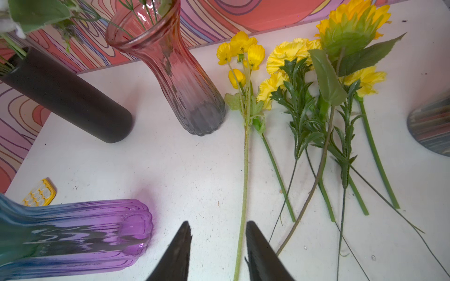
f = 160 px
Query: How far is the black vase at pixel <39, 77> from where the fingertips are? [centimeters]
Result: 38.2 centimeters.
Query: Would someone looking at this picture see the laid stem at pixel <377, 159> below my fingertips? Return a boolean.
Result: False.
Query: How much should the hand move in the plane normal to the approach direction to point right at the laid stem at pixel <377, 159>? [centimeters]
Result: Aligning the claw with the laid stem at pixel <377, 159> in the gripper's own frame takes 24.2 centimeters to the right and 4.4 centimeters down.
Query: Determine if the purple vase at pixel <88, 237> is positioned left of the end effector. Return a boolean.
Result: true
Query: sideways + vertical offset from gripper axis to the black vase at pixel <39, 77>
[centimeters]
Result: To line the gripper up with the black vase at pixel <39, 77> in its own frame, it should move 30.6 centimeters to the left and 5.7 centimeters up.
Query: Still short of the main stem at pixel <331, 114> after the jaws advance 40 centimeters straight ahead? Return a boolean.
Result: false
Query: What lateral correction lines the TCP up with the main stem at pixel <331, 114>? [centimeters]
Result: Looks like 17.7 centimeters to the right.
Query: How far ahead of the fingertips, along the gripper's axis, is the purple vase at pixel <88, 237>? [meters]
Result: The purple vase at pixel <88, 237> is 0.068 meters ahead.
